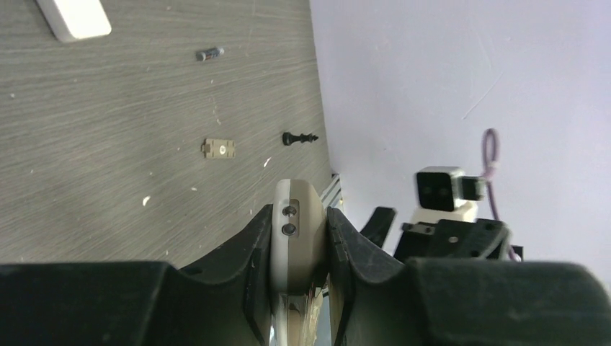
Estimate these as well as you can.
The spot at (170,208) lies at roughly 334 millimetres from the camera.
Between the spot at (214,97) and the spot at (306,78), the distance is 302 millimetres.
The spot at (103,225) lies at a distance from the spot at (243,99) of about 256 millimetres.
The estimated depth of the spot at (244,71) from the camera is 456 millimetres.
The depth of the spot at (214,97) is 398 millimetres.
The 3D distance between the spot at (170,208) and the spot at (244,71) comes to 230 millimetres.
Checking the spot at (306,78) against the spot at (243,99), the one with less depth is the spot at (243,99).
Of the two, the spot at (103,225) and the spot at (550,93), the one nearest the camera is the spot at (103,225).
